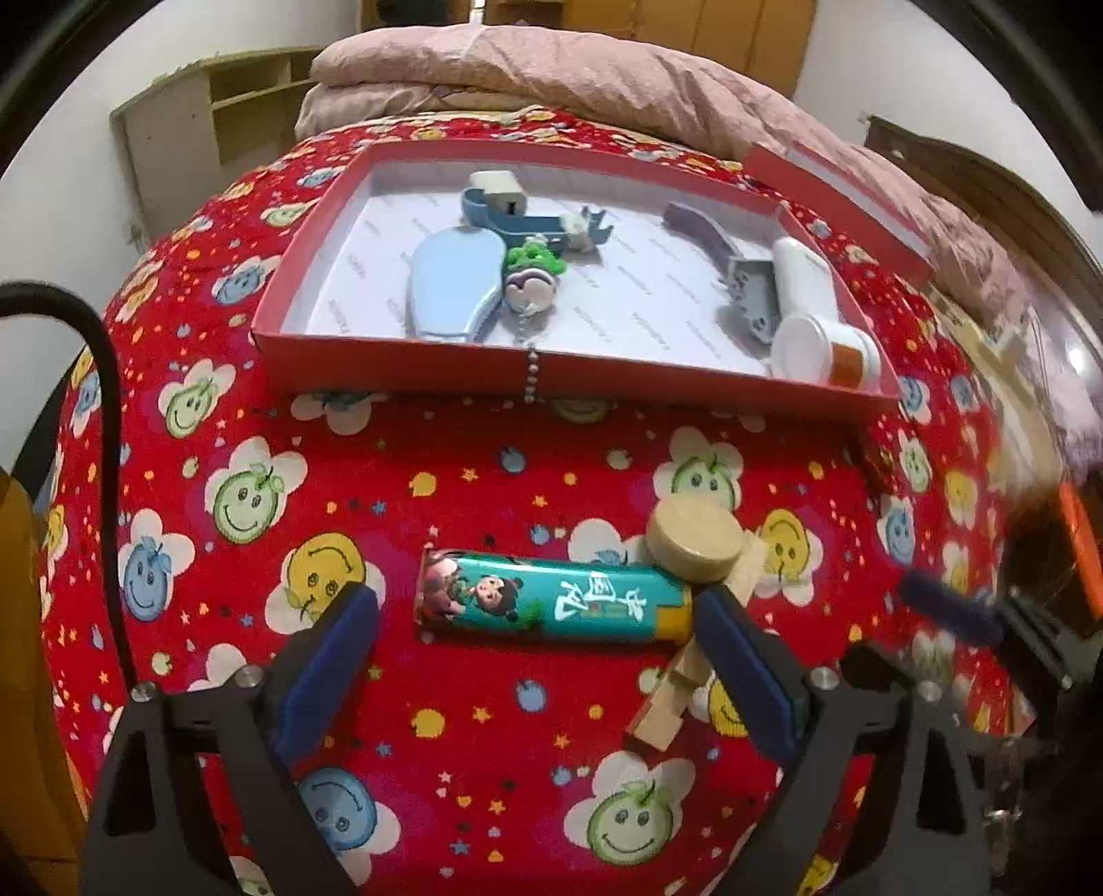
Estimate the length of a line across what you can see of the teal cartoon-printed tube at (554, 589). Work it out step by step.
Actual size ~ 2.2 cm
Edge pixels: (551, 640), (557, 561)
Size in the image = sqrt((557 - 551)**2 + (640 - 561)**2) = 79 px
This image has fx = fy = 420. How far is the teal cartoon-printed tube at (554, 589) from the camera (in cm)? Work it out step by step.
Depth = focal length * actual size / size in the image = 420 * 2.2 / 79 = 11.7 cm
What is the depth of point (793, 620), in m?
0.125
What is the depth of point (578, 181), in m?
0.217
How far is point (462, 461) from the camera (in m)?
0.138
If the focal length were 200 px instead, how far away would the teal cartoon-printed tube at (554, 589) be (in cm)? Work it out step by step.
Depth = focal length * actual size / size in the image = 200 * 2.2 / 79 = 5.6 cm
